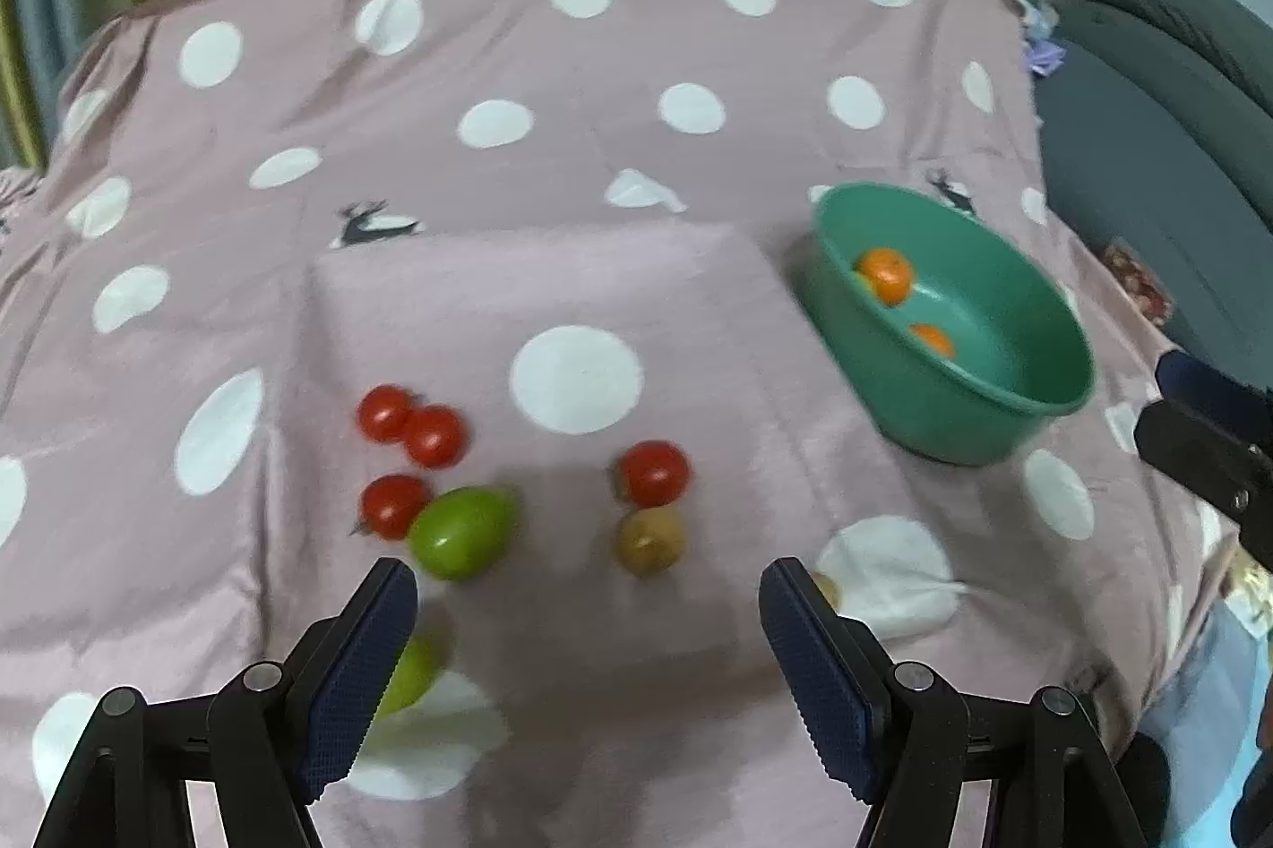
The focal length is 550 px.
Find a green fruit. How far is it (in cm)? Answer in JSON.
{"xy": [459, 535], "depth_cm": 19.9}
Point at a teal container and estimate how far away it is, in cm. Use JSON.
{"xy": [1021, 369], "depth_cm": 30.3}
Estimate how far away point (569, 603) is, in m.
0.21
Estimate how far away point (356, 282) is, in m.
0.29
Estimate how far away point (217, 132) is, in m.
0.40
